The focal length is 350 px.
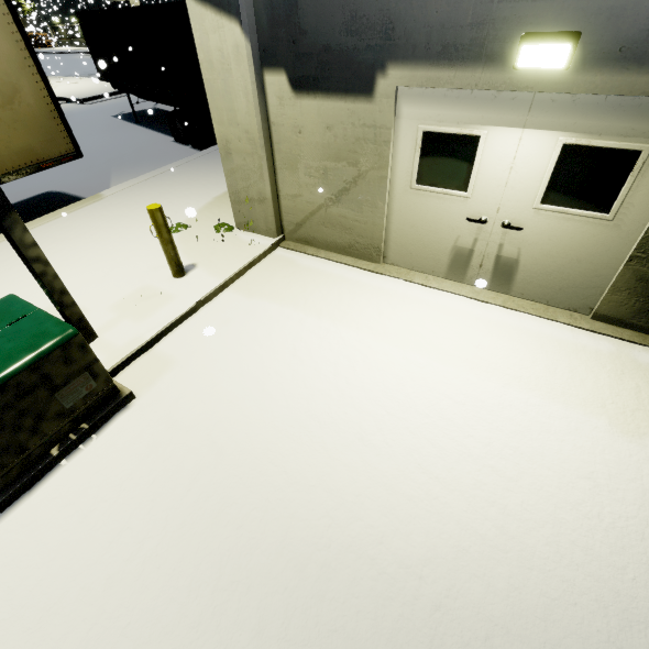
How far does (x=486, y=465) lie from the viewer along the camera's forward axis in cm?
336

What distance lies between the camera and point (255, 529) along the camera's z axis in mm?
2992

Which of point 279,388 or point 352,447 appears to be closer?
point 352,447

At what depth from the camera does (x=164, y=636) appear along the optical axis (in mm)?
2481

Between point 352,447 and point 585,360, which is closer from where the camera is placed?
point 352,447

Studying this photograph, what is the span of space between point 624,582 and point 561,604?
1.77 ft

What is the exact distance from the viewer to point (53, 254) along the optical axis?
21.1 ft

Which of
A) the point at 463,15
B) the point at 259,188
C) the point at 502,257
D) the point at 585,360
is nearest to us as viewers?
the point at 463,15

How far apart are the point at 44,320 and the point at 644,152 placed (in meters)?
6.21

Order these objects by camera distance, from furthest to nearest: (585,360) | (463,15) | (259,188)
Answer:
(259,188)
(585,360)
(463,15)

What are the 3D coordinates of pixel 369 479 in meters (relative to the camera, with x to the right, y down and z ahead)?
(0.42, 1.46, 3.30)

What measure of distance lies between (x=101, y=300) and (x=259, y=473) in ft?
12.5

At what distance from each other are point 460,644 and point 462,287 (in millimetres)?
4245

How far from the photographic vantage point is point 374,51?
4.19 meters

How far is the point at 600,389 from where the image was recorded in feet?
13.1

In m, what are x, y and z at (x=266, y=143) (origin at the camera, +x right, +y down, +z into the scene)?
(-0.91, -2.82, 5.54)

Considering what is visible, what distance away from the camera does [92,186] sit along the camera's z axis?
9.71 meters

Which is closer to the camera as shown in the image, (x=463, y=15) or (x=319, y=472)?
(x=319, y=472)

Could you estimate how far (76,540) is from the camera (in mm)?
2968

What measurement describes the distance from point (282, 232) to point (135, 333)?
3.20m

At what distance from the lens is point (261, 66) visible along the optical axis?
4963 mm

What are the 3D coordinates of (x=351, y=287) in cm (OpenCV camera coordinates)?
(42, -58, 557)

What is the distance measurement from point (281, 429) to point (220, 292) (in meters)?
2.75
